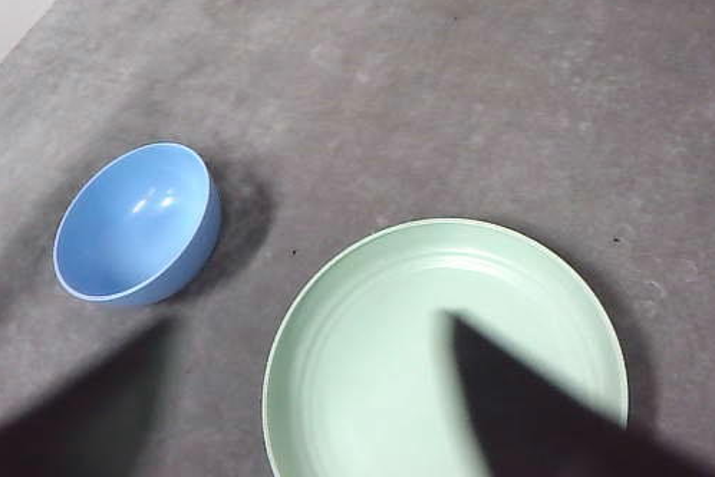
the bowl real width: 0.130 m
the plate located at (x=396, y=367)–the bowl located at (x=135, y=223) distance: 0.252 m
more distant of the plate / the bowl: the bowl
